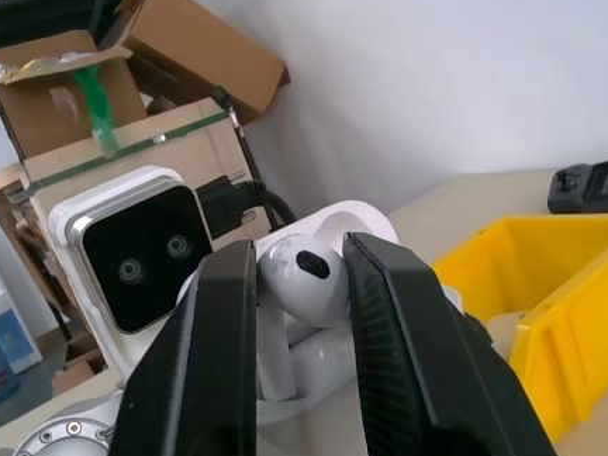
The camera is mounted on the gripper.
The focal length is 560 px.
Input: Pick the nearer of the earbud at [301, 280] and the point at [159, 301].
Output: The nearer one is the earbud at [301, 280].
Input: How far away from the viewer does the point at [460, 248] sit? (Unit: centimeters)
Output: Its depth is about 43.7 centimeters.
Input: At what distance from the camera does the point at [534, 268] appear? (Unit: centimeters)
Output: Somewhere near 44.8 centimeters.
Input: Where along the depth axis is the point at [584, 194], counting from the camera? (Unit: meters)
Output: That's 0.609 meters.
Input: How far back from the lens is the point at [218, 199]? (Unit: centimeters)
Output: 21.4 centimeters.
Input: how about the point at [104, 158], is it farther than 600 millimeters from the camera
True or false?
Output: True.
